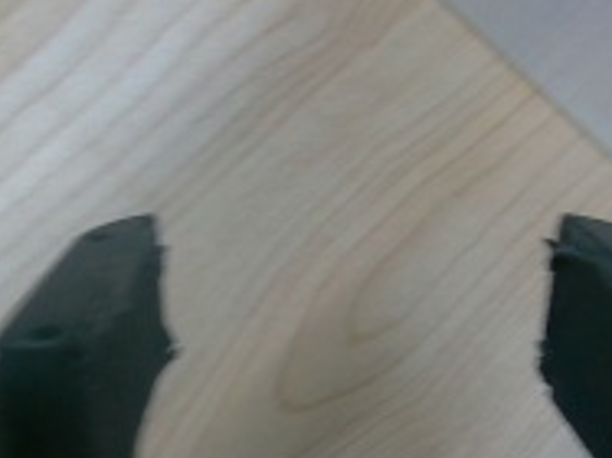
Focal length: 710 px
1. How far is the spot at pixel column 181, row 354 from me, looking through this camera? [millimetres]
It's roughly 157 millimeters from the lens.
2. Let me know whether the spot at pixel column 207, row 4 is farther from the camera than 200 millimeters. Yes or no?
no
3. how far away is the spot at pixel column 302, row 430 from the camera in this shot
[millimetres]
It's about 154 millimeters away.
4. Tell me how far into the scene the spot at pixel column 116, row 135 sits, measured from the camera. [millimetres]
It's about 166 millimeters away.
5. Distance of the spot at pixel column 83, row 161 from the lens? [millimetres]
The spot at pixel column 83, row 161 sits about 165 millimeters away.
